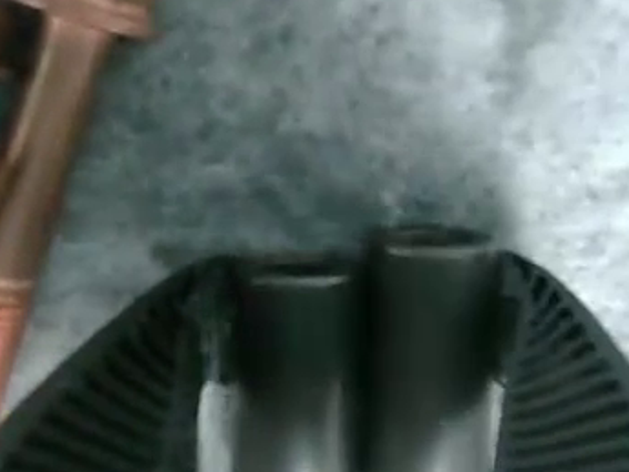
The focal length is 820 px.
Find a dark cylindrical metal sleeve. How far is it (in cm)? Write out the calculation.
Position in the image: (296, 451)
Opposite edges: (237, 399), (356, 399)
Span in pixels = 356 - 237 = 119 px
Physical span: about 1.5 cm
Distance = focal length * physical span / span in pixels = 820 * 1.5 / 119 = 10.3 cm
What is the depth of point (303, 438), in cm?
10.1
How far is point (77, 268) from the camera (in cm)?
11.5
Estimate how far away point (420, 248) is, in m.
0.101
